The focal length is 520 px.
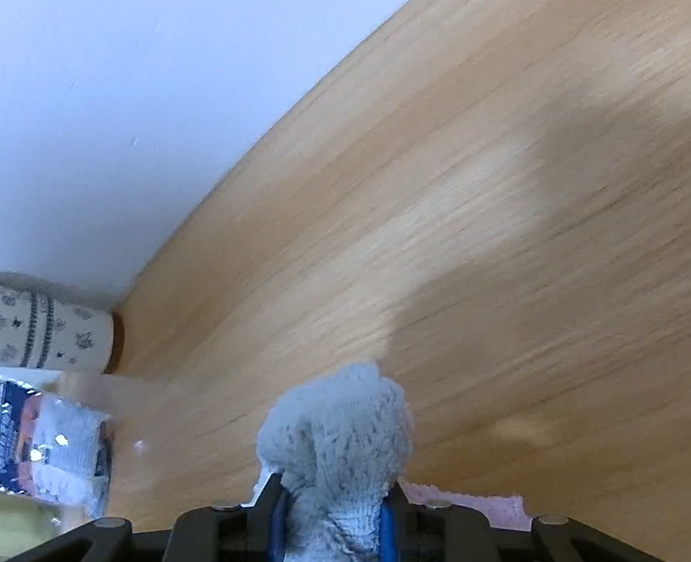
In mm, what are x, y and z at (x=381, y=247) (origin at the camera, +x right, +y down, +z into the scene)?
(20, -19, 299)

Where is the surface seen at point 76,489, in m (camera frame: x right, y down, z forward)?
(-0.284, 0.211, 0.479)

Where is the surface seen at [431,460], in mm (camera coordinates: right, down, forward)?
(42, 85, 244)

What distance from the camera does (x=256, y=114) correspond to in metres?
0.374

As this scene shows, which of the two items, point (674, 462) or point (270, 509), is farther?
point (674, 462)

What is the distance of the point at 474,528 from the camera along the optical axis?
0.276 feet

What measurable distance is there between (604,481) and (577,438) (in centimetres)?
2.2

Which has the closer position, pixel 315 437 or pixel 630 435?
pixel 315 437

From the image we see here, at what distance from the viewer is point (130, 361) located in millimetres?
497

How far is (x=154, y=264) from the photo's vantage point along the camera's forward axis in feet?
1.624

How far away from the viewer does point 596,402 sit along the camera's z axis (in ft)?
0.647

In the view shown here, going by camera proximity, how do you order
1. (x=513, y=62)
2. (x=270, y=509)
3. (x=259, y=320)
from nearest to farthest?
1. (x=270, y=509)
2. (x=513, y=62)
3. (x=259, y=320)

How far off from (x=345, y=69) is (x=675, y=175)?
231 mm

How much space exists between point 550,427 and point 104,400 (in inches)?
18.72

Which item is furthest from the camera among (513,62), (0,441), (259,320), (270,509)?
(0,441)

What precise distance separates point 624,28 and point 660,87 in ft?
0.135

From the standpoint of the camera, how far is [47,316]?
465mm

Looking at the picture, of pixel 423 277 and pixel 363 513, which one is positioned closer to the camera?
pixel 363 513

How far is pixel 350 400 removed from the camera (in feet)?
0.415

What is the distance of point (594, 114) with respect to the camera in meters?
0.224

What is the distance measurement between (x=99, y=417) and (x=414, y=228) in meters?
0.391

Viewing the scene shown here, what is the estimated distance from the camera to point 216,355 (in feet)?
1.279

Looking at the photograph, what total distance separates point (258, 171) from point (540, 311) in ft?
0.826
